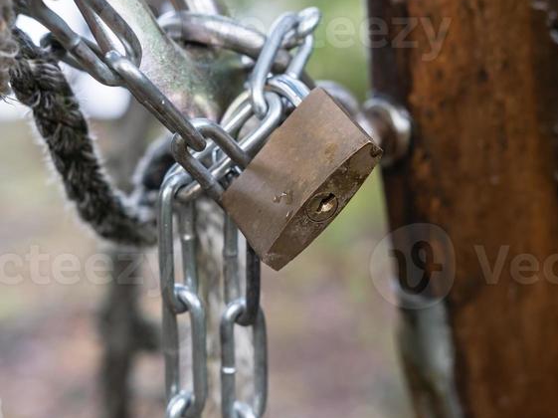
- Quick check: width of the gray rope located at (76, 149)?
- about 1.3 centimeters
- I want to know how far the padlock located at (300, 175) is from the camera.
- about 36.8 centimeters
